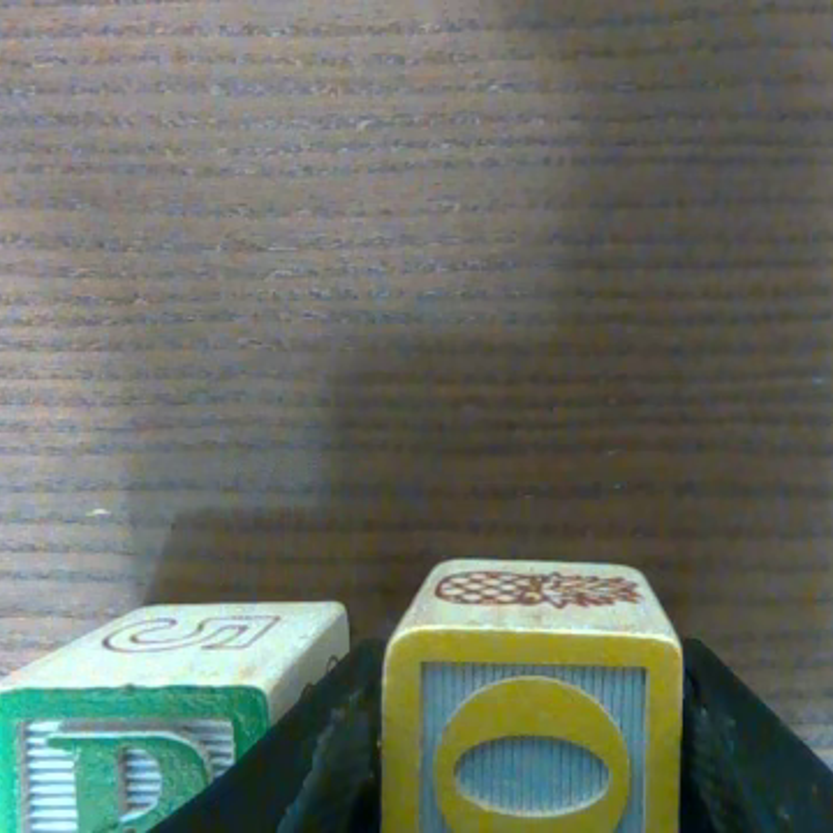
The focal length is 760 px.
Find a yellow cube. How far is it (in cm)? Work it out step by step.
Location: (533, 649)
Edges: (385, 696), (679, 696)
Apparent size = 679 − 385 = 294 px
True size ≈ 2.9 cm
Depth = focal length × true size / apparent size = 760 × 2.9 / 294 = 7.5 cm
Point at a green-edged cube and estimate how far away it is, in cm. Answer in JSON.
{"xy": [123, 720], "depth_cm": 7.5}
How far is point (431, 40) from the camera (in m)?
0.10
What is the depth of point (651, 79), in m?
0.10
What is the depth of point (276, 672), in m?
0.08
